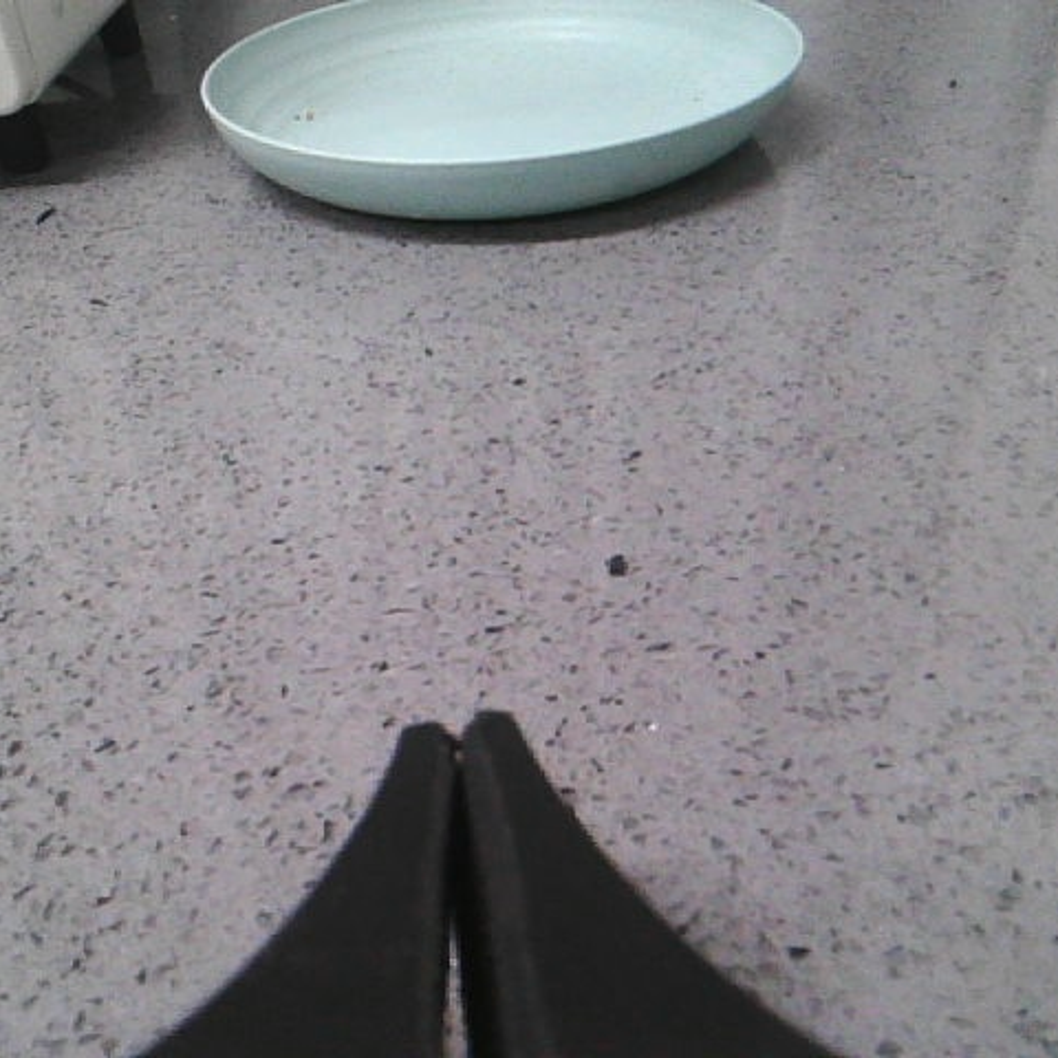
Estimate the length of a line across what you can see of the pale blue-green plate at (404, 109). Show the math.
True size ≈ 18.1 cm
Opposite edges: (208, 109), (768, 109)
Apparent size = 768 - 208 = 560 px
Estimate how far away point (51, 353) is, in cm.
28.1
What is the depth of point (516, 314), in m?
0.280
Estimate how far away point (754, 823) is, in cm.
15.5
